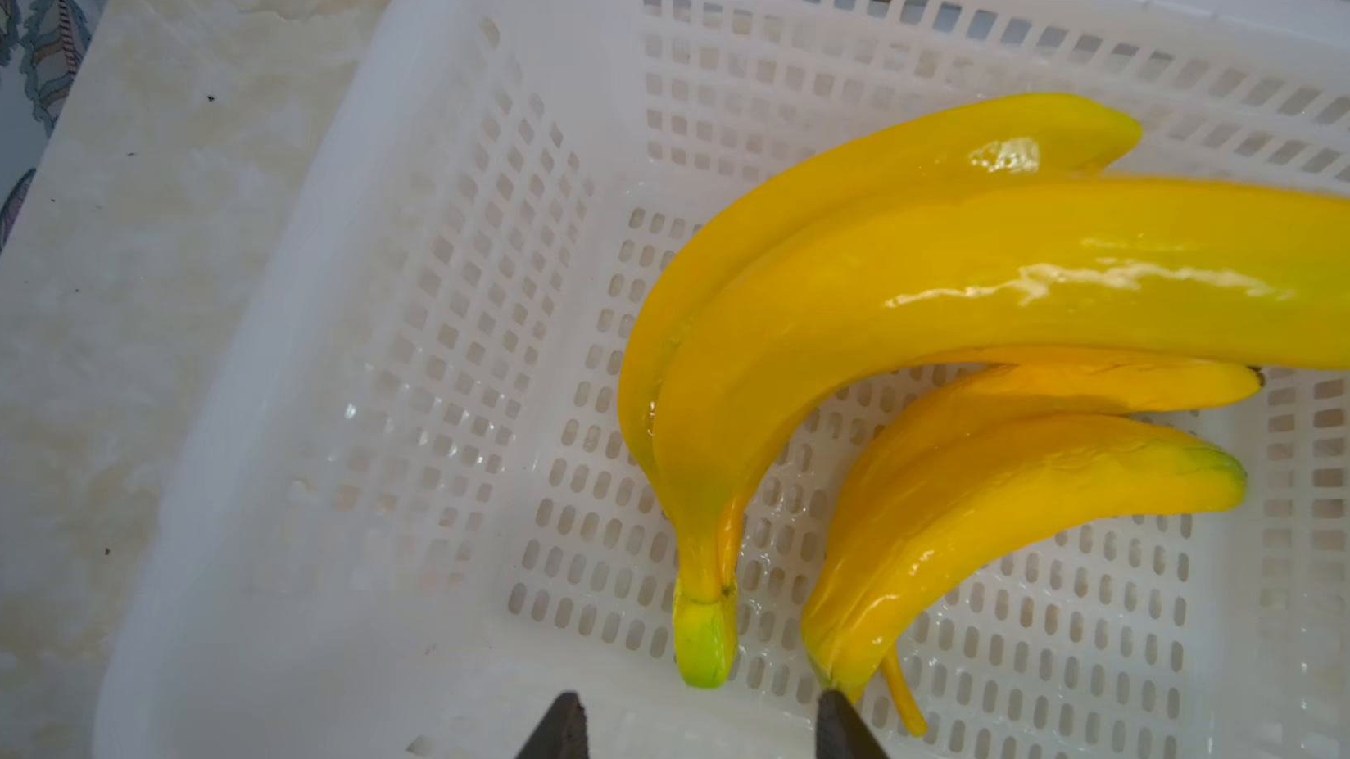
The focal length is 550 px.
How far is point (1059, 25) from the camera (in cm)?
16.1
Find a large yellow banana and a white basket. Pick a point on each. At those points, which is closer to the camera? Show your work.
Large yellow banana: at (1041, 476), depth ≈ 16.2 cm
White basket: at (1205, 698), depth ≈ 20.9 cm
Depths: 16.2 < 20.9
Closer to the camera: large yellow banana
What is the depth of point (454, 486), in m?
0.200
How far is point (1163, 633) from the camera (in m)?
0.213
